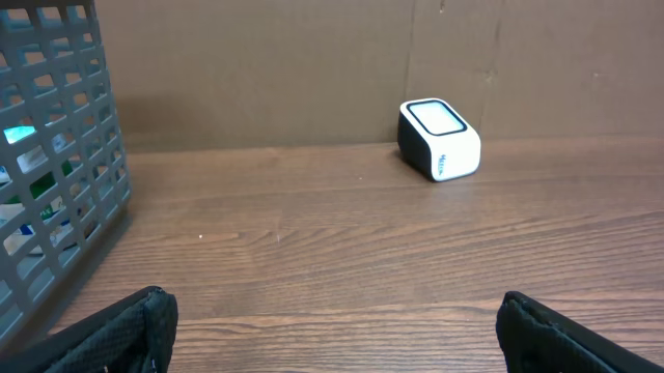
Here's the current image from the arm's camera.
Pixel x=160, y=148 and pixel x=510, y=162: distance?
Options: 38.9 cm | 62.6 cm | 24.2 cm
62.6 cm
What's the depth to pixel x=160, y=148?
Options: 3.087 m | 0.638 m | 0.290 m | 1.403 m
0.638 m
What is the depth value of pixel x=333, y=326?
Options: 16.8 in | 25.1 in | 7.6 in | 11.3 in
11.3 in
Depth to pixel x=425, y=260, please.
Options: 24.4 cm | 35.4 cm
35.4 cm
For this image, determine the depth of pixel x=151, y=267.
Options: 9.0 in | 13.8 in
13.8 in
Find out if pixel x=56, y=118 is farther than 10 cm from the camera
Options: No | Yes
Yes
